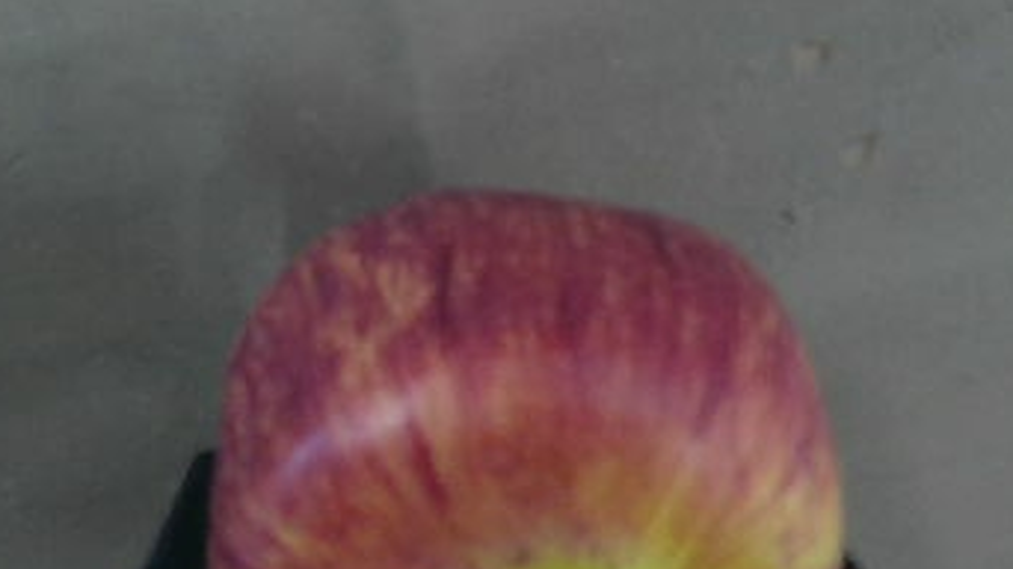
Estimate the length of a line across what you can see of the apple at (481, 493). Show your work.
Real span ≈ 5.3 cm
Endpoints: (214, 493), (836, 493)
Span in pixels = 836 - 214 = 622 px
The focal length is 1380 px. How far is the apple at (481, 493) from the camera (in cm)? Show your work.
Distance = focal length × real span / span in pixels = 1380 × 5.3 / 622 = 11.8 cm
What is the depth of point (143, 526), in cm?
18.3
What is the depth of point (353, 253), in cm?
12.8
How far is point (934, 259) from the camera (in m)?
0.176
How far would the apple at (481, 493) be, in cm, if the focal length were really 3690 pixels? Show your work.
Distance = focal length × real span / span in pixels = 3690 × 5.3 / 622 = 31.4 cm
